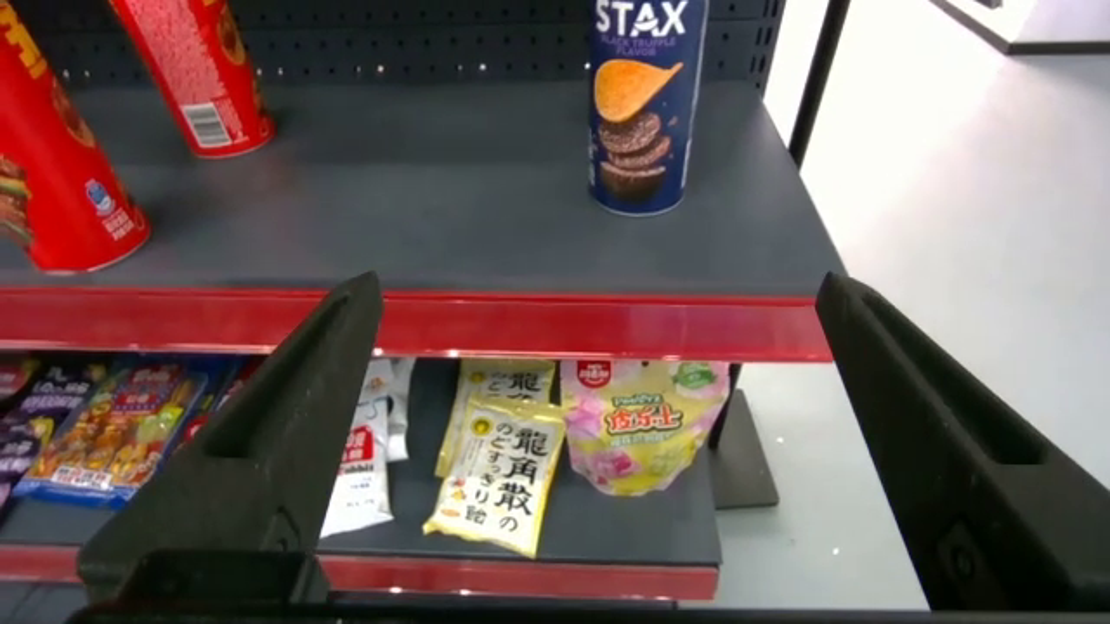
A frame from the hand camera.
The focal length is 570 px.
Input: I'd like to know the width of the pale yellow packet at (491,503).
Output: around 0.121 metres
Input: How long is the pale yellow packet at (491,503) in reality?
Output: around 0.188 metres
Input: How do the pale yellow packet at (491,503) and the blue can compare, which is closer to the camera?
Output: the blue can
